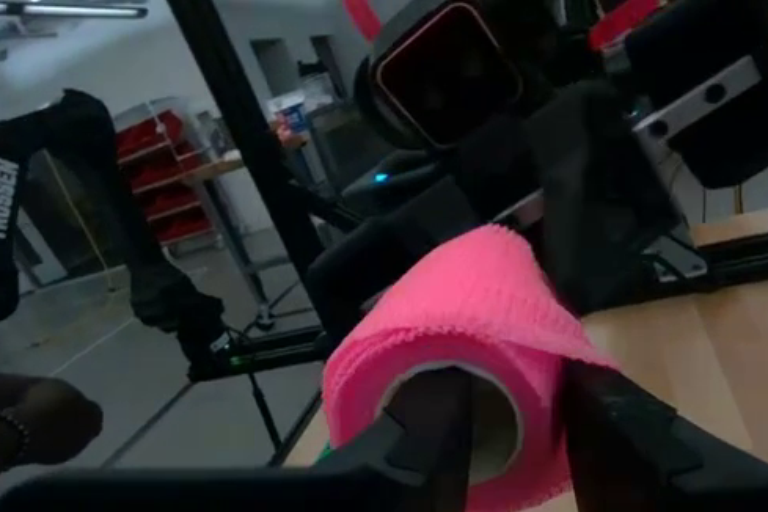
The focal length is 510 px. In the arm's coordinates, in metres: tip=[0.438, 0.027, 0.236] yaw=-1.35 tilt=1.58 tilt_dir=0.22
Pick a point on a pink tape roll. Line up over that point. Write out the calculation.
Pink tape roll: pixel (471, 313)
Where the gripper would land: below the picture
Error right in the picture: about -0.004 m
Error up in the picture: about -0.011 m, ignoring height (the point only appears above the landing spot because of the viewpoint)
Picture right, in the arm's axes = (cos(yaw), sin(yaw)) = (cos(-1.35), sin(-1.35)) = (0.219, -0.976)
Picture up, in the arm's axes = (-sin(yaw), cos(yaw)) = (0.976, 0.219)
Move = error right * picture right + error up * picture up = -0.004 * (0.219, -0.976) + (-0.011) * (0.976, 0.219) = (-0.012, 0.001) m
New position = tip + move = (0.438, 0.027) + (-0.012, 0.001) = (0.426, 0.028) m
Distance to move = sqrt((-0.012)^2 + 0.001^2) = 0.012 m
Lined up to begin with (within 0.02 m)? 0.012 < 0.02, so yes
